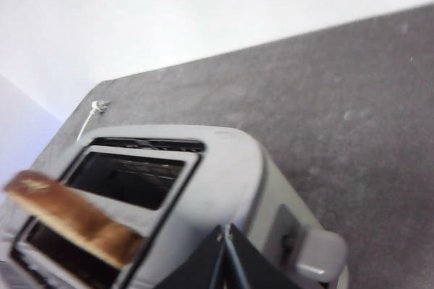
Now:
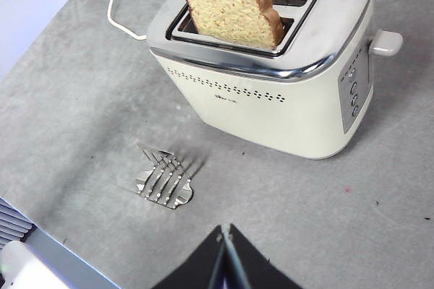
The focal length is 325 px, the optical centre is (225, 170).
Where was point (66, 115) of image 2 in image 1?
hidden
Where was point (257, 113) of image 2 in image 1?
out of view
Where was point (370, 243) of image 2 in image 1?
out of view
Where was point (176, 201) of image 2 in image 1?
out of view
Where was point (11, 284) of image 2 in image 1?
out of view
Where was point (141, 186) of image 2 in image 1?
out of view
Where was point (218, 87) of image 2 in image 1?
out of view
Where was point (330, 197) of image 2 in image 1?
out of view
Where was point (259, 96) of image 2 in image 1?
out of view
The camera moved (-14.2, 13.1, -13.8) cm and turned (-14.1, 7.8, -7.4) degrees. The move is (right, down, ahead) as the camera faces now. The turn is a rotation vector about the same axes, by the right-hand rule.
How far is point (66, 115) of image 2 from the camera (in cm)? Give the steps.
In image 1: hidden, so can't triangulate
Depth: about 71.3 cm
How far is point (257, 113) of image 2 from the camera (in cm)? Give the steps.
In image 1: out of view, so can't triangulate
Depth: about 38.7 cm
